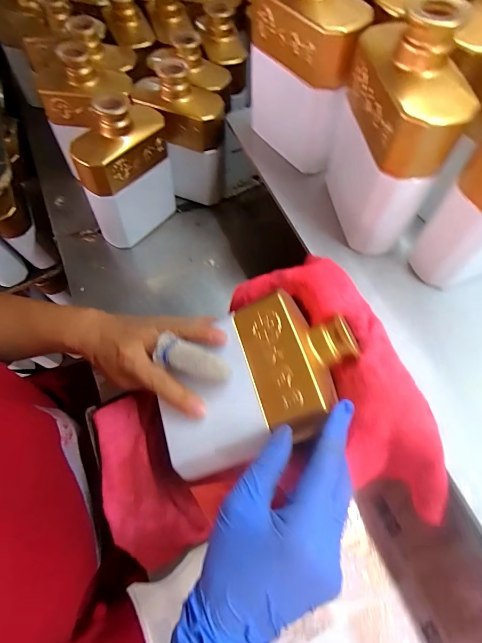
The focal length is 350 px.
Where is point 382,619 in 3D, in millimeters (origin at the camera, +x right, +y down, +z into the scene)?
(124, 262, 309)

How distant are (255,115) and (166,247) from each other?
0.203 m

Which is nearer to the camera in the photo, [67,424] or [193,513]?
[193,513]

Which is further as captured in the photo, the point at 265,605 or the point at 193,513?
the point at 193,513

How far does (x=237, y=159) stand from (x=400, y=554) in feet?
1.746

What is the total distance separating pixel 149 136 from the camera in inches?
16.10

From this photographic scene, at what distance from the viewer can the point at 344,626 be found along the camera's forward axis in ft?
1.008

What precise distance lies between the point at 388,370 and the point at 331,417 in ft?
0.202

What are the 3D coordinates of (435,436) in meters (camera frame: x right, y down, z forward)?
(0.139, 0.082, 0.252)

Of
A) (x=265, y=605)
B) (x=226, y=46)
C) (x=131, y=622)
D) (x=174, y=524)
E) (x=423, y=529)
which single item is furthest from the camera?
(x=226, y=46)

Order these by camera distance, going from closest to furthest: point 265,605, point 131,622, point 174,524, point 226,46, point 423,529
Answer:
point 265,605
point 174,524
point 423,529
point 131,622
point 226,46

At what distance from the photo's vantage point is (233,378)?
10.66 inches

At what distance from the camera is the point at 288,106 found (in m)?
0.357

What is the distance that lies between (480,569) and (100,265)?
0.537 m

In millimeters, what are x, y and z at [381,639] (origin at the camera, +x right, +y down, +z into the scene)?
(121, 273, 303)

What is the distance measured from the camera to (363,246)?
1.075 feet

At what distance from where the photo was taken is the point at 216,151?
456mm

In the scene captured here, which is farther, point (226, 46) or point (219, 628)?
point (226, 46)

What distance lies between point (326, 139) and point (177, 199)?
26.1 cm

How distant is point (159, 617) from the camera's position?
11.84 inches

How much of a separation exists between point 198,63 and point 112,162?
0.195m

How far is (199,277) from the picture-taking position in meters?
0.475

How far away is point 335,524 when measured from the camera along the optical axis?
199mm
